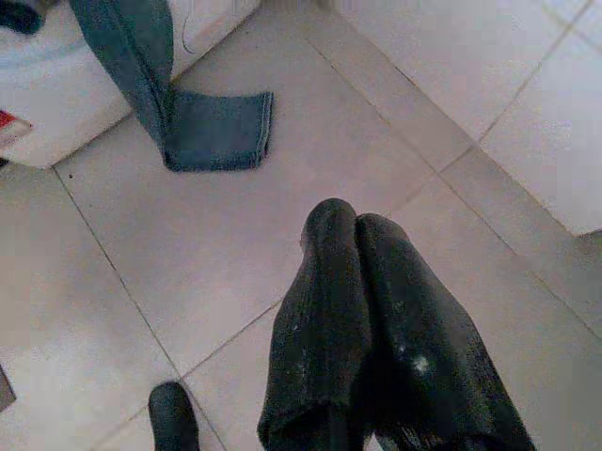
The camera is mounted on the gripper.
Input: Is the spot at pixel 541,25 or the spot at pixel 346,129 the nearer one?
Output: the spot at pixel 541,25
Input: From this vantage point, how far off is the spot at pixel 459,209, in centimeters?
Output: roughly 72.2cm
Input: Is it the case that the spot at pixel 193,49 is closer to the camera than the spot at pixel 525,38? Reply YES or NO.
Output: NO
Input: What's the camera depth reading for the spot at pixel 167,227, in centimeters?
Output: roughly 71.2cm
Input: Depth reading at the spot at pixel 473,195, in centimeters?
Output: roughly 72.6cm
